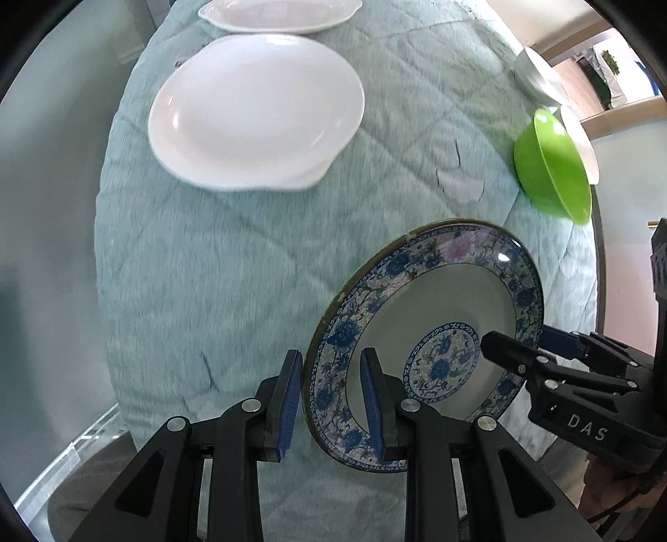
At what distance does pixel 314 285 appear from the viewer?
0.152 m

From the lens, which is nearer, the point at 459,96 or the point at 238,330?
the point at 238,330

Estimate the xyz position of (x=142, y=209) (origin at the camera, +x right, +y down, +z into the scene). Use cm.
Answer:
(-12.4, -5.1, 12.6)

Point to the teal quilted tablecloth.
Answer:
(234,259)

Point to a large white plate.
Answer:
(254, 112)

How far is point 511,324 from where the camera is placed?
15.2cm

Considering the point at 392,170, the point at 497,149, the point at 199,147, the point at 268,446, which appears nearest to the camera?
the point at 268,446

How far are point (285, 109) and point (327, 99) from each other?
0.106 ft

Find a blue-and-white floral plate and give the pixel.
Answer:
[421,316]

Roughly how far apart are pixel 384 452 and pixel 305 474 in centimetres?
13.6

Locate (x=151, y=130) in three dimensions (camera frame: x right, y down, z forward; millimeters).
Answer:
(-131, -113, 121)

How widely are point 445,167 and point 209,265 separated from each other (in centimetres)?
18.2

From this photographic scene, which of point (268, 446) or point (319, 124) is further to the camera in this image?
point (319, 124)

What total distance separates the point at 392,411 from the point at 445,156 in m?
0.187

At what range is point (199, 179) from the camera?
0.439ft

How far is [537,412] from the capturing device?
3.24 inches

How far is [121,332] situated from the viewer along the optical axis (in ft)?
0.408

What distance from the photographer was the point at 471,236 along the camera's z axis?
0.404 feet

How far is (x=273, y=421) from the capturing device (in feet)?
0.233

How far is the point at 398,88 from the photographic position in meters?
0.159
